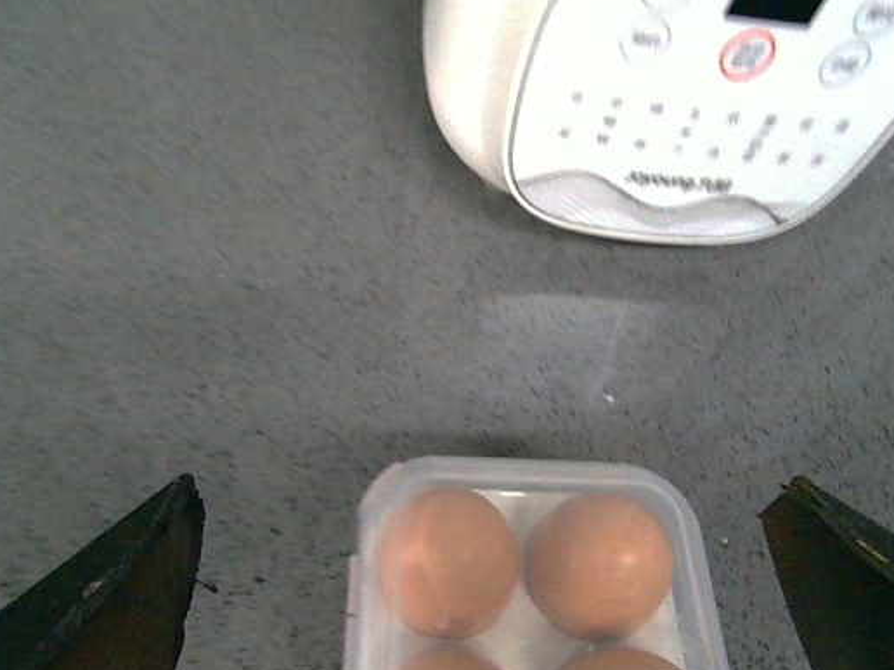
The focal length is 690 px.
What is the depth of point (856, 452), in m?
0.296
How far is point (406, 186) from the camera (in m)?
0.355
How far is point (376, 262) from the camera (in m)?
0.324
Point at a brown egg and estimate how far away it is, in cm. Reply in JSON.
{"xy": [602, 553], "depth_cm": 19.6}
